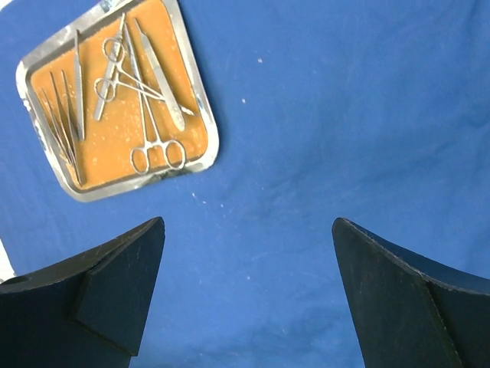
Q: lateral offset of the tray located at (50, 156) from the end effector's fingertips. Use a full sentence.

Seen from the wrist camera, the tray located at (50, 156) is offset from the fingertips by 267 millimetres to the left.

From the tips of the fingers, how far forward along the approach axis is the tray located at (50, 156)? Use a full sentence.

The along-axis distance from the fingertips to the tray located at (50, 156) works out to 205 millimetres.

